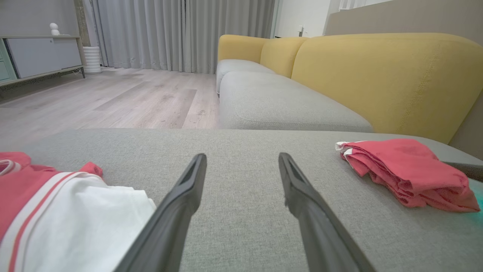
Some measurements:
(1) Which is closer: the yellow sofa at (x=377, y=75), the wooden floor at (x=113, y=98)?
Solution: yellow sofa
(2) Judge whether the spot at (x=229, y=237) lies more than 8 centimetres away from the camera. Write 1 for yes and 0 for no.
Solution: 1
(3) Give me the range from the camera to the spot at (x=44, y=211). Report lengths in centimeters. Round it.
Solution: 15
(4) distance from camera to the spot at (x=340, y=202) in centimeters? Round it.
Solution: 23
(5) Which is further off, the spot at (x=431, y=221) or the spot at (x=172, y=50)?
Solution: spot at (x=172, y=50)
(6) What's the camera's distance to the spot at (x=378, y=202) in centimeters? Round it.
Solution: 24
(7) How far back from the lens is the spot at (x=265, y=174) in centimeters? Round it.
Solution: 27
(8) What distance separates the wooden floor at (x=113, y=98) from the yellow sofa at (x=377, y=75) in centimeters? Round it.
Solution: 198
